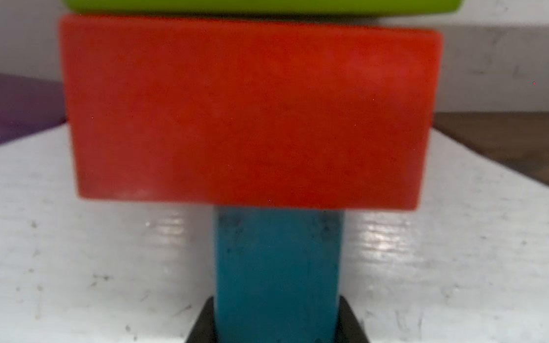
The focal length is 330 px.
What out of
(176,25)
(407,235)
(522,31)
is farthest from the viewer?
(407,235)

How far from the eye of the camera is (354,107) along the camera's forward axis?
0.05 m

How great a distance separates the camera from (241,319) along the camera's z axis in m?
0.09

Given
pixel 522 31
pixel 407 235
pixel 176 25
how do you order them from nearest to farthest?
pixel 176 25 → pixel 522 31 → pixel 407 235

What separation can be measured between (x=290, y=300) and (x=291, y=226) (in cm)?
1.8

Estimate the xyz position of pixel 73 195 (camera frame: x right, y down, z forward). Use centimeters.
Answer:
(-5.3, 0.5, 9.0)

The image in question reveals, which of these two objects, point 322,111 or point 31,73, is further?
point 31,73

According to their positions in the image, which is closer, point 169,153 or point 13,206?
point 169,153

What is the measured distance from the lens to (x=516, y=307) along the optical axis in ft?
0.34

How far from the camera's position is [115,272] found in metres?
0.10

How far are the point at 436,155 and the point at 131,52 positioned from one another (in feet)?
0.25

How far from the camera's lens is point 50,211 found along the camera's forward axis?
91 millimetres

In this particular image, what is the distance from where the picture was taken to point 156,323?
105 millimetres

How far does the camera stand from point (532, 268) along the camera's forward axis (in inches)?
3.87

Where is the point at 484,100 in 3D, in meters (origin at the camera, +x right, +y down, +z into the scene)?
(0.052, -0.017, 0.081)

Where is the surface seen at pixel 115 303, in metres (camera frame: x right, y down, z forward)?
(-0.046, 0.035, 0.102)

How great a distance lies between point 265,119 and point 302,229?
0.03m

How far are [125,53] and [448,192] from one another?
8.3cm

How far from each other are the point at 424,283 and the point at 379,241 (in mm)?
19

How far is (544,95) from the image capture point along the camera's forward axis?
0.263 ft

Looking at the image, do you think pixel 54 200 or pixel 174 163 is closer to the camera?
pixel 174 163

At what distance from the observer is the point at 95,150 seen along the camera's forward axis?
0.06 metres
